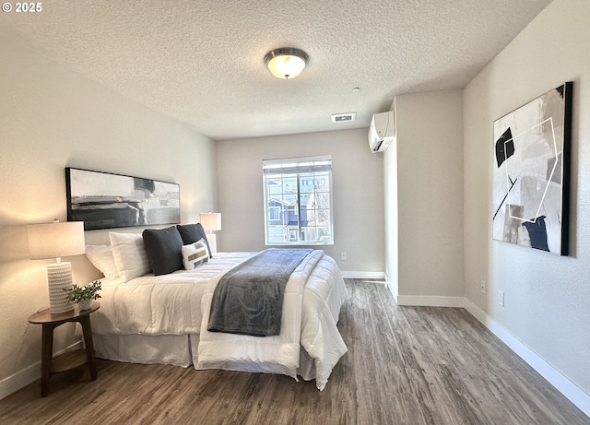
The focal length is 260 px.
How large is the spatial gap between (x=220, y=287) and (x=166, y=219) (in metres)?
1.85

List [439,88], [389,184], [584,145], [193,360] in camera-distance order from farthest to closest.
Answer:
[389,184], [439,88], [193,360], [584,145]

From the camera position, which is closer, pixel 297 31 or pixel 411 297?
pixel 297 31

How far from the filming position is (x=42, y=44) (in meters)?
1.93

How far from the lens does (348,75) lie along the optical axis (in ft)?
8.41

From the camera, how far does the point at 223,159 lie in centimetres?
483

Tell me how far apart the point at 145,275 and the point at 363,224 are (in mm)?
3280

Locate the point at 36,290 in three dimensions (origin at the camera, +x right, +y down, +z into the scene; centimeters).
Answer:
(-200, 61, 198)

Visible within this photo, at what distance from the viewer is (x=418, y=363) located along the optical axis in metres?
2.01

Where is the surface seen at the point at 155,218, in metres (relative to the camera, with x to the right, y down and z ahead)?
(-1.75, 0.08, 3.19)

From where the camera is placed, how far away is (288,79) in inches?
102

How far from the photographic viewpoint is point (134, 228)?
289 cm

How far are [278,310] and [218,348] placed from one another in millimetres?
548

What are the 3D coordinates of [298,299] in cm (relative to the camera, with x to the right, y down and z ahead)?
(2, 63, 184)

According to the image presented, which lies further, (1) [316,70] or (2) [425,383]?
(1) [316,70]

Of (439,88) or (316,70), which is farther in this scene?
(439,88)

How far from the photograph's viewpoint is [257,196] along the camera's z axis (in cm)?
475

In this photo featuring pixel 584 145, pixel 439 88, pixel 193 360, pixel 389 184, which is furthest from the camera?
pixel 389 184

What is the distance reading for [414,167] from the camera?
10.2 feet

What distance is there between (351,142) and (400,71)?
1867mm

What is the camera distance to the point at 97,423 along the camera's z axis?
5.02 feet

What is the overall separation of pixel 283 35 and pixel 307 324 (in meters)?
2.14

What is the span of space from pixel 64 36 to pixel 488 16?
3.03 m
